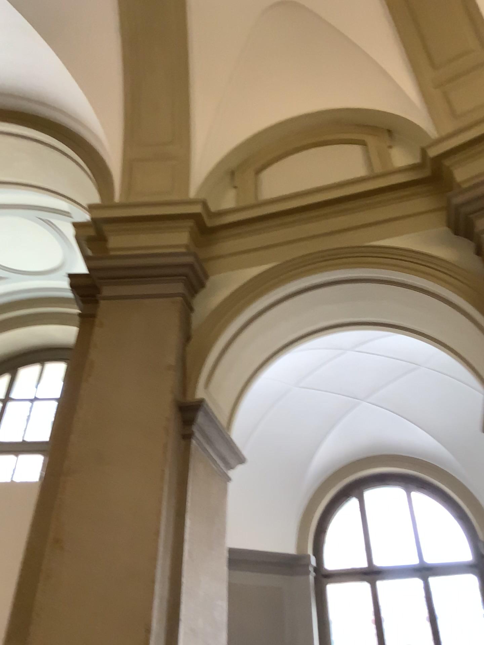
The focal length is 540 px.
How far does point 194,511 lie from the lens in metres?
3.00

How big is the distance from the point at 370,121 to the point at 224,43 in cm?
136

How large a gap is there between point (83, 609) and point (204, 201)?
9.29 ft

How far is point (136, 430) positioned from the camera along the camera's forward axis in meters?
2.91

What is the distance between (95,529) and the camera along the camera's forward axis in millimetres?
2596

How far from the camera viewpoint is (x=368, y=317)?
3.75 meters

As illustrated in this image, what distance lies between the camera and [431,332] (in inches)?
141

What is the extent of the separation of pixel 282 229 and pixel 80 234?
1485mm

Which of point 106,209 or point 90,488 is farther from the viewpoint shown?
point 106,209

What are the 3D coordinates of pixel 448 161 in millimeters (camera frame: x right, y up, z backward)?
(1344, 1044, -3506)

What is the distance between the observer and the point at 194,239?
3916 millimetres

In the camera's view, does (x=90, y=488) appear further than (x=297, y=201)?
No

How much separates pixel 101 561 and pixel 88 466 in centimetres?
50

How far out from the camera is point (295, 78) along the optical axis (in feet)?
14.3

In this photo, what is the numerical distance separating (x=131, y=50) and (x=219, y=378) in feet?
9.12

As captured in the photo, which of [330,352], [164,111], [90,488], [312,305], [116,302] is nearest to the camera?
[90,488]

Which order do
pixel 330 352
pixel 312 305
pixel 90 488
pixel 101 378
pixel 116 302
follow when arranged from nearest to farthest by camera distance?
pixel 90 488
pixel 101 378
pixel 116 302
pixel 312 305
pixel 330 352

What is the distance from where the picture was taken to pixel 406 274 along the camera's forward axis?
10.9 feet

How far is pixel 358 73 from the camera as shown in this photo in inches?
163

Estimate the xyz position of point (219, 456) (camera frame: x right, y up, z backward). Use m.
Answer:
(-0.15, -0.85, -3.39)

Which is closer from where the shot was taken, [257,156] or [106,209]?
[106,209]

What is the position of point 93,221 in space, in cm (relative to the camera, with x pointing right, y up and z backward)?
(-109, 72, -392)

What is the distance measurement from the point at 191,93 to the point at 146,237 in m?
1.37
